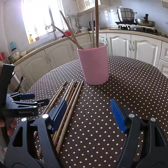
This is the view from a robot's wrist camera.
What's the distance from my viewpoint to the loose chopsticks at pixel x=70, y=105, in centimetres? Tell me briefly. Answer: Somewhere near 19.8 centimetres.
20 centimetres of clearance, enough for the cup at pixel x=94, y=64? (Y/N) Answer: Y
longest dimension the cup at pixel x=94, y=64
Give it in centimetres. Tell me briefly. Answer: About 13.1 centimetres.
